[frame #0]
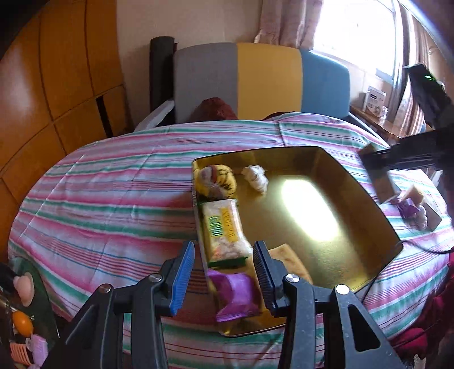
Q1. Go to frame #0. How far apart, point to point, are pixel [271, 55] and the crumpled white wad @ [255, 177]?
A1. Around 92.0 cm.

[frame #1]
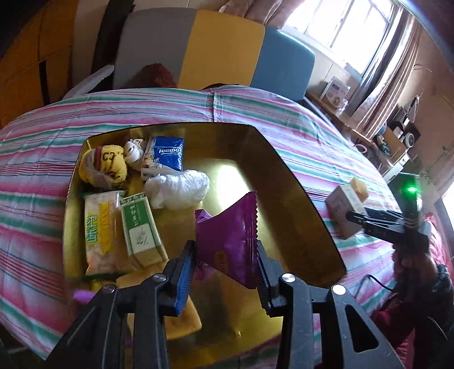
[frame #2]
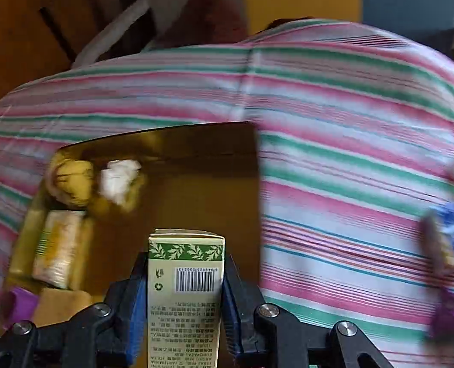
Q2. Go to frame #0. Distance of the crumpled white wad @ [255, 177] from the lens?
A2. Around 28.0 cm.

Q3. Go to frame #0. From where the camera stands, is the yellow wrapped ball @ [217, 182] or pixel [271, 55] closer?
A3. The yellow wrapped ball @ [217, 182].

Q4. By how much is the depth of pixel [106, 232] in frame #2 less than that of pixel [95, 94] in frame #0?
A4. 44.6 cm.

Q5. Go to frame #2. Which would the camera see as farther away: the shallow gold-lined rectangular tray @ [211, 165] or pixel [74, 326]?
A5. The shallow gold-lined rectangular tray @ [211, 165].

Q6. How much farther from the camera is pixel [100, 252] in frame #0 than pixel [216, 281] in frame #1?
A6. 4.8 cm.

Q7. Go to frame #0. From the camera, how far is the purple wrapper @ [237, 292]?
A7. Around 14.9 cm.

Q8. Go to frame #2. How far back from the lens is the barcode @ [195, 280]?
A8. Around 9.9 cm.

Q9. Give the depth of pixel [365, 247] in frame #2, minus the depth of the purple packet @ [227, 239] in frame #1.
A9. 13.2 cm.

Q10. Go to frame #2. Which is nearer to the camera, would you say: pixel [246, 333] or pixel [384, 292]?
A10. Pixel [246, 333].

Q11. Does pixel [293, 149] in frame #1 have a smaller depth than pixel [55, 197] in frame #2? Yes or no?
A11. No.

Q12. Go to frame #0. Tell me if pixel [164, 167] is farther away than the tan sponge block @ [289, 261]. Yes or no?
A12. Yes.

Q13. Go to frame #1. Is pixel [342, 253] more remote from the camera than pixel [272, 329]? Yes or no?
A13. Yes.

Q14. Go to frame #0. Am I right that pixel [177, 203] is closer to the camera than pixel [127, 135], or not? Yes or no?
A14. Yes.

